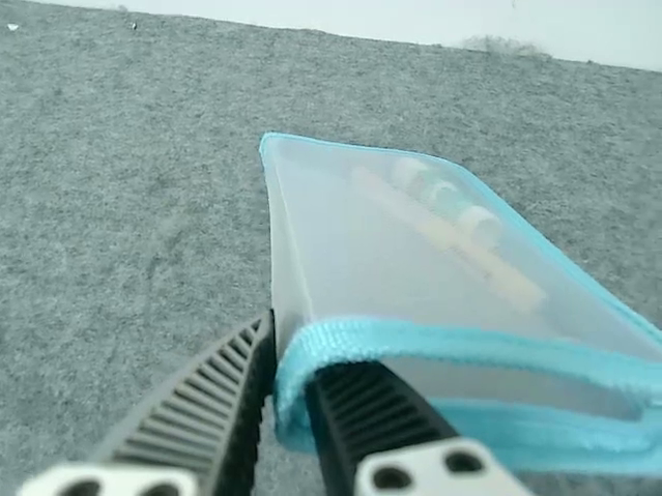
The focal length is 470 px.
depth to the point at [630, 150] ... 28.0 cm
Distance (the point at [630, 150], the point at [166, 271]) ... 27.4 cm
the point at [327, 324] distance from lens ... 10.7 cm
measured depth of the point at [25, 326] ... 21.5 cm
sensor-to-point at [9, 53] distance ... 32.4 cm
viewer distance to the point at [130, 125] ... 28.5 cm
